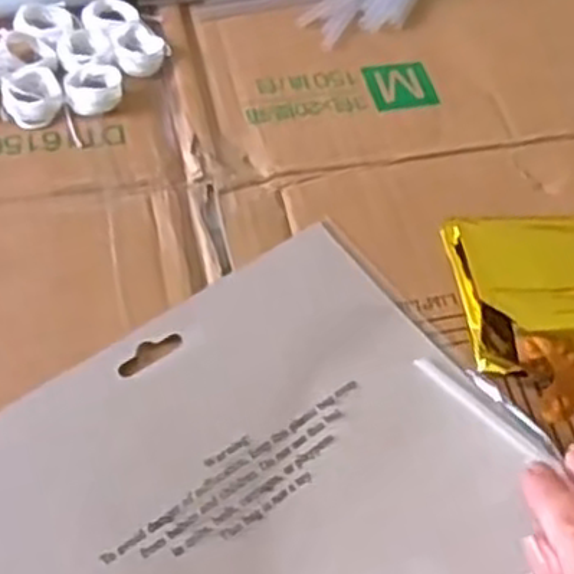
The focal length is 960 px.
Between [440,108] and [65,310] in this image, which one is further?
[440,108]

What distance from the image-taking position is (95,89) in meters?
0.46

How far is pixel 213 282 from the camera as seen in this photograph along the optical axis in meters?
0.41

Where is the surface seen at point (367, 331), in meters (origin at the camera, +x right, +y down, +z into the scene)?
(0.033, 0.018, 0.398)

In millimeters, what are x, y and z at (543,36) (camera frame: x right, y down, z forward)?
(138, -135, 507)

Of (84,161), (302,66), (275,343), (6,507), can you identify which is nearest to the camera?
(6,507)

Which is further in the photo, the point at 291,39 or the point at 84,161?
the point at 291,39

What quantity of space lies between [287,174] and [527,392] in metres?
0.15

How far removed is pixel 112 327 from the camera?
392mm

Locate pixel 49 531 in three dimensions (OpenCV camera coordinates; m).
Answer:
(-0.082, 0.084, 0.342)

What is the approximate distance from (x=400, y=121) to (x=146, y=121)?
0.12m

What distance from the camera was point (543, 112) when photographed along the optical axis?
0.47m

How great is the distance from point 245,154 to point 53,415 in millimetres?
154

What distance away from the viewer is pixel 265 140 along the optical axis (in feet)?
1.50

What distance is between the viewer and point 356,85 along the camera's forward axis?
1.575 ft

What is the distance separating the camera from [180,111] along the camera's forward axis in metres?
0.47

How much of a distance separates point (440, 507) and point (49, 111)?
0.834 feet

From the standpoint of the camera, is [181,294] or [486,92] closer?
[181,294]

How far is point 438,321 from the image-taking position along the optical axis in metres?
0.40

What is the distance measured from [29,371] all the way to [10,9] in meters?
0.21

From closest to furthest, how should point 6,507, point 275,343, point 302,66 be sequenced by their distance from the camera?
1. point 6,507
2. point 275,343
3. point 302,66

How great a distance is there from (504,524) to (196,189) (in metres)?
0.20

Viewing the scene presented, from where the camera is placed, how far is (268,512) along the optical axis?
14.03 inches
